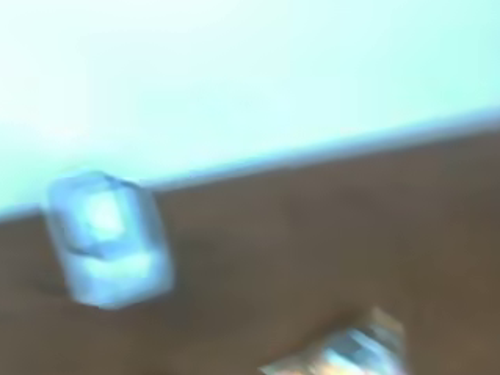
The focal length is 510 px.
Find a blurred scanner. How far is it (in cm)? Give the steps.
Position in the image: (105, 239)
Edge pixels: (87, 172), (130, 303)
Size in pixels = √((130 − 87)² + (303 − 172)²) = 138 px
True size ≈ 15.0 cm
Distance from the camera = focal length × true size ÷ size in pixels = 510 × 15.0 ÷ 138 = 55.4 cm
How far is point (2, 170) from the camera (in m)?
0.56
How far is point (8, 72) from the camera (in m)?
0.47
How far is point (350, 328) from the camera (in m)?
0.57
